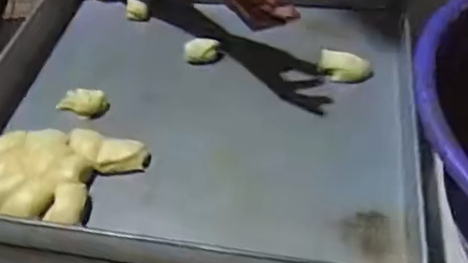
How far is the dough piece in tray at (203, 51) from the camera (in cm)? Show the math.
Edge pixels: (183, 51), (218, 51)
True size ≈ 4.4 cm
Apparent size = 218 - 183 = 35 px
Focal length ≈ 580 px
Distance from the camera = focal length * true size / apparent size = 580 * 4.4 / 35 = 72.9 cm
